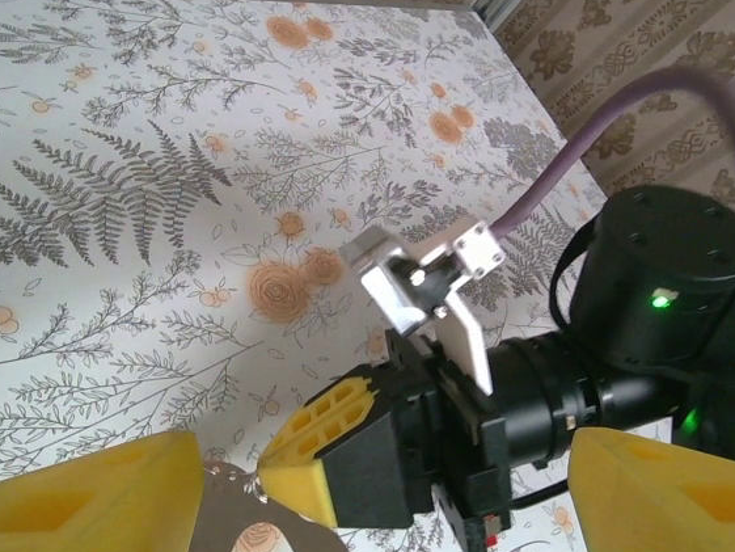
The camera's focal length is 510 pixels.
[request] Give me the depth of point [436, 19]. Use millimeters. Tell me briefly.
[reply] About 626 mm.
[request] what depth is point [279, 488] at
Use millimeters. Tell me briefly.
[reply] Roughly 225 mm.
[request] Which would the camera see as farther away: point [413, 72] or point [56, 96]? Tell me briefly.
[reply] point [413, 72]
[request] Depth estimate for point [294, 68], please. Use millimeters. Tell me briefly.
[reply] Approximately 453 mm.
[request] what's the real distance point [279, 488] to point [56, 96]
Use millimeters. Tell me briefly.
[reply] approx 284 mm
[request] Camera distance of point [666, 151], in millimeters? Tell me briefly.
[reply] That's 640 mm.
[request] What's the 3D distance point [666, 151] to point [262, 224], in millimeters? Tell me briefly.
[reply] ~549 mm
